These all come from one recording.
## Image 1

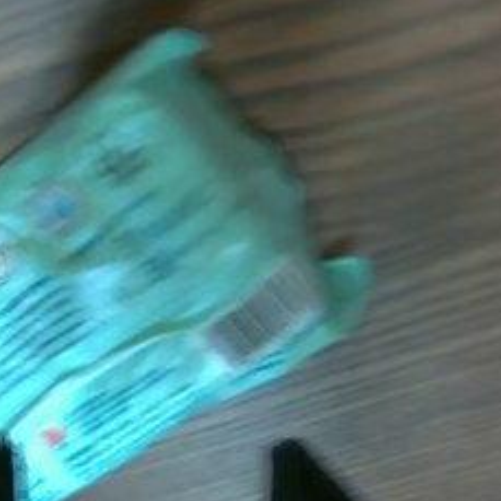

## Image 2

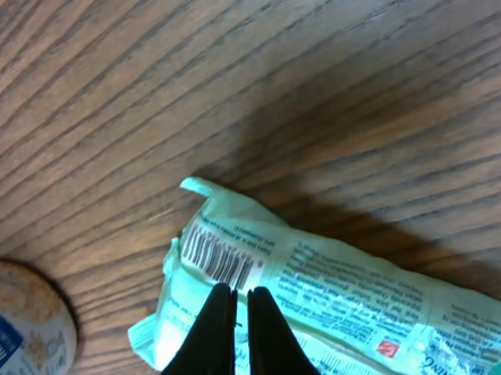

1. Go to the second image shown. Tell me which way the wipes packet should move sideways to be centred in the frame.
left
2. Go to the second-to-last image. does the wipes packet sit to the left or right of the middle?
left
